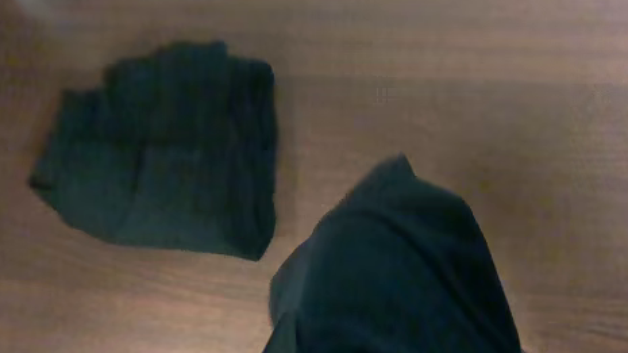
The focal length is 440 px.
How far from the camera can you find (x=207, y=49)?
459 mm

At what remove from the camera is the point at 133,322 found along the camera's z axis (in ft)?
1.56

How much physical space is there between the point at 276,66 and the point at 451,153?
0.761 feet

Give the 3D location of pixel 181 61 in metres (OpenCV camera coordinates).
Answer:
(-0.137, -0.119, 0.454)

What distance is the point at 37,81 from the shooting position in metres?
0.57

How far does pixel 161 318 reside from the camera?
0.47m

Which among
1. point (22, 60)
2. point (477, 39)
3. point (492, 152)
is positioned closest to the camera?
point (492, 152)

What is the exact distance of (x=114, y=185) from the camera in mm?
429

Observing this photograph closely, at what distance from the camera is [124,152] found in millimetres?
432

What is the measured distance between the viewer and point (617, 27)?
498 mm

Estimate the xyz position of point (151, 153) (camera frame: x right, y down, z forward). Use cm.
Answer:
(-15.6, -2.2, 42.2)

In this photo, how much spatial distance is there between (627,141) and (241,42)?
45.4 centimetres

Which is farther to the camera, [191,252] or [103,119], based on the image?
[191,252]

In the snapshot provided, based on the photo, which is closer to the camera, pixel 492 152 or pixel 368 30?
pixel 492 152

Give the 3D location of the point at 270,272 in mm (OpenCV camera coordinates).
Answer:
(-46, 103, 471)

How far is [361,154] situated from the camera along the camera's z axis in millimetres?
494

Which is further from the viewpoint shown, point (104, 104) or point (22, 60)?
point (22, 60)

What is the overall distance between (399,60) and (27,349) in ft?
1.75

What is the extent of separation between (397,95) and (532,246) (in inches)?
8.55

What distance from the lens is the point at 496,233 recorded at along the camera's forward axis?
45.4cm

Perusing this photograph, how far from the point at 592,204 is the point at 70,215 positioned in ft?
1.77

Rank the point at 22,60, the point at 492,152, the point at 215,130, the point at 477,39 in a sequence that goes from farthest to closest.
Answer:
the point at 22,60
the point at 477,39
the point at 492,152
the point at 215,130

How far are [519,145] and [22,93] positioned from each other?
2.034 feet
